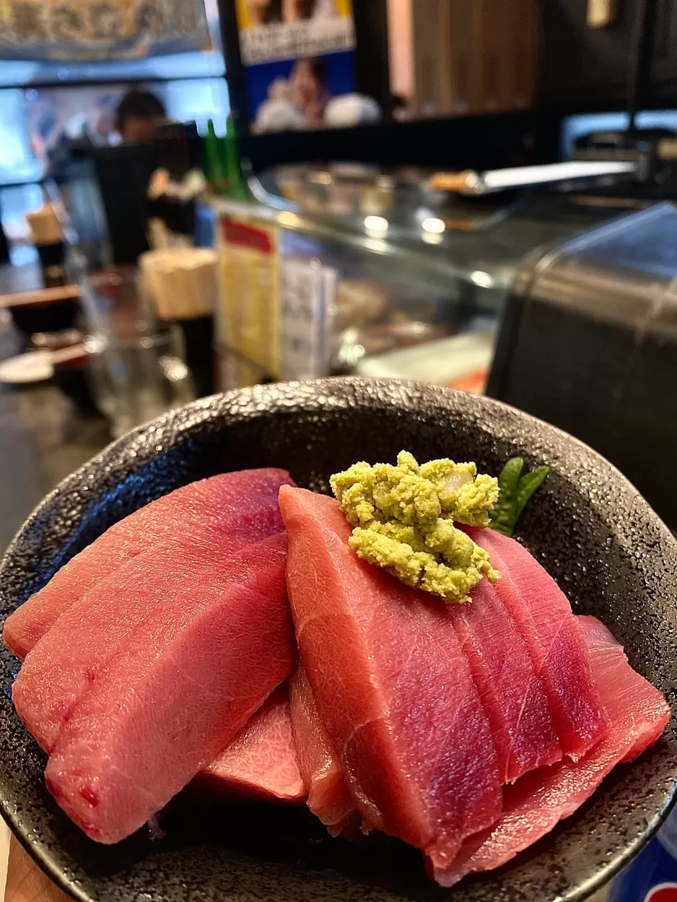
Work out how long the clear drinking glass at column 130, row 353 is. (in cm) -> 13.0 centimetres
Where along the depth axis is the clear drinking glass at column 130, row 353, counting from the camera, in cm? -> 75.4 centimetres
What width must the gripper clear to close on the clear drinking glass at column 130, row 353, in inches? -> 3.2 inches
